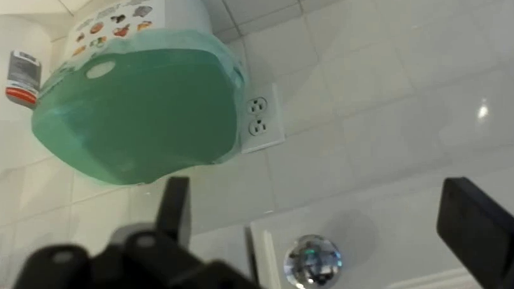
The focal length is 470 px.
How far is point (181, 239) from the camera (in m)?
0.13
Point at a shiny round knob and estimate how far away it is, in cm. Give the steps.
Pixel: (313, 264)
Edge pixels: (296, 287), (330, 241)
Span in the image = √((330 − 296)² + (287 − 241)²) = 57 px
Actual span ≈ 3.1 cm
Depth = focal length × actual span / span in the image = 470 × 3.1 / 57 = 25.6 cm
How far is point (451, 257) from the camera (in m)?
0.24
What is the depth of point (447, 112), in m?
0.59
